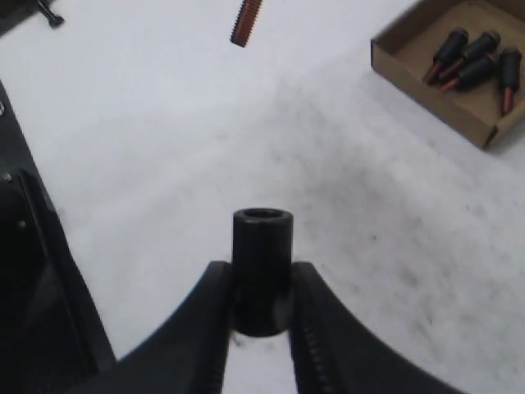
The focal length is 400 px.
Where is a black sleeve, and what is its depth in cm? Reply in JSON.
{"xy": [262, 260], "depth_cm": 11.0}
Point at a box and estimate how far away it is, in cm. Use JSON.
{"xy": [393, 50], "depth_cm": 43.8}
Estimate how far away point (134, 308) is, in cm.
38.7
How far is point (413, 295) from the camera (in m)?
0.337
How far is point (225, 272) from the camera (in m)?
0.106
